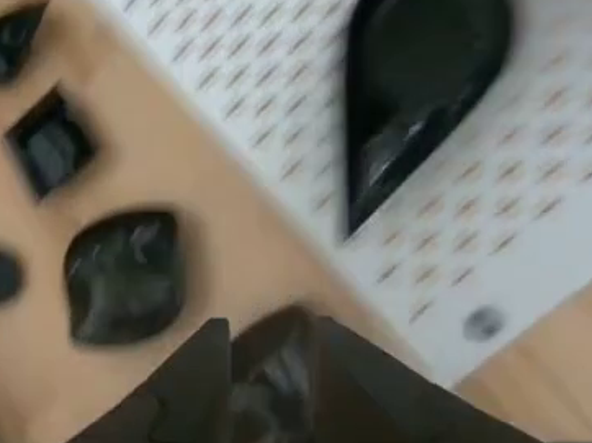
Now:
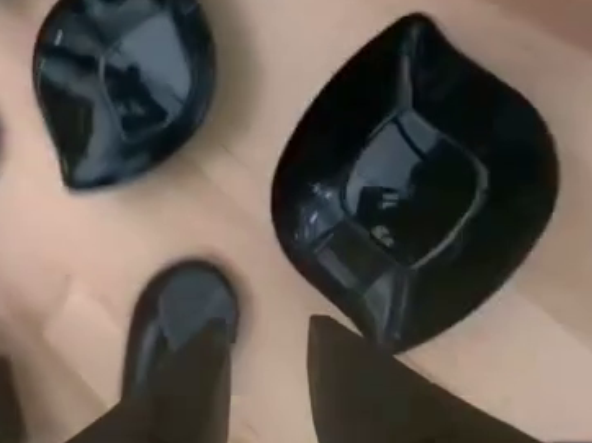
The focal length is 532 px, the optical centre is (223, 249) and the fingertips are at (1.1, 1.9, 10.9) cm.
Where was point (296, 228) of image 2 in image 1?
[230, 395]
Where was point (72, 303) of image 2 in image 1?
[53, 414]
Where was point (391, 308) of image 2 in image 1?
out of view
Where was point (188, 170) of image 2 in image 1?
[159, 344]
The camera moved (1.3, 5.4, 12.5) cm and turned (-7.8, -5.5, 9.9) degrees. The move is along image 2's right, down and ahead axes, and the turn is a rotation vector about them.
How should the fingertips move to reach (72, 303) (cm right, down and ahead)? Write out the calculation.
In image 1: (53, 414)
Lens distortion: small
With the camera's turn undone = (53, 414) rotated by (7.8, 5.5, -9.9) degrees = (135, 356)
Parallax in x = 135 - 72 = 63 px
Pixels from centre = 135 - 223 = -88 px
Depth = (focal length · move right - pixels from centre · move ahead) / parallax = (532 · 1.3 - (-88) · 12.5) / 63 = (691.6 - (-1100)) / 63 = 1791.6 / 63 = 28.4 cm
Right of the camera = (x - centre x) · depth / focal length = (72 - 223) · 28.4 / 532 = -8.1 cm
Down from the camera = (y - centre y) · depth / focal length = (303 - 249) · 28.4 / 532 = 2.9 cm
From the fingertips = (right, down, depth) - fingertips = (-8.1, 2.9, 28.4) - (1.1, 1.9, 10.9) = (-9.2, 1.0, 17.5) cm
If I closed now, would that point be between the fingertips? no
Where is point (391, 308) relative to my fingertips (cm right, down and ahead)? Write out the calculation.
In image 1: out of view, so can't triangulate
Estimated depth ≈ 19.1 cm
Right of the camera = (x - centre x) · depth / focal length = (391 - 223) · 19.1 / 532 = 6.0 cm
Down from the camera = (y - centre y) · depth / focal length = (308 - 249) · 19.1 / 532 = 2.1 cm
From the fingertips = (right, down, depth) - fingertips = (6.0, 2.1, 19.1) - (1.1, 1.9, 10.9) = (4.9, 0.2, 8.2) cm
If I closed now, would that point be between the fingertips? no
